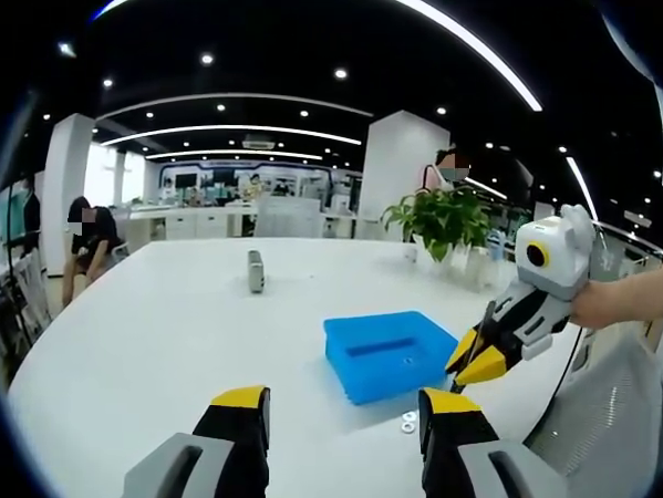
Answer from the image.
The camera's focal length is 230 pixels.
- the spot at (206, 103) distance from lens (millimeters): 3033
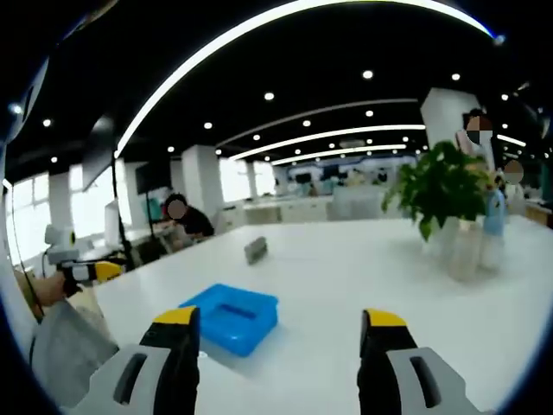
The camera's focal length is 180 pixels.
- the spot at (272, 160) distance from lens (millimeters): 5555
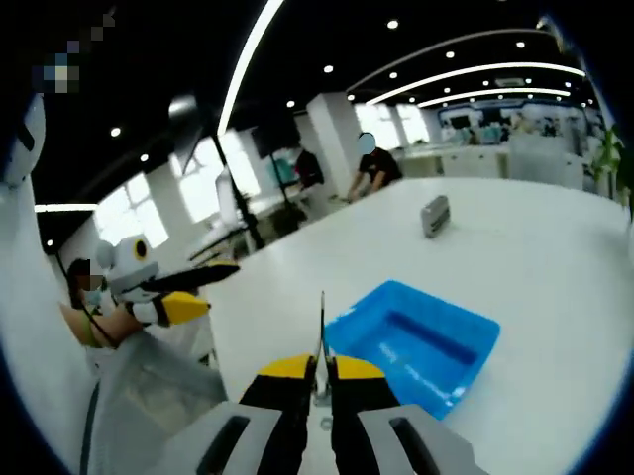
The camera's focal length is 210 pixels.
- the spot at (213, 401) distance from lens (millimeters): 223
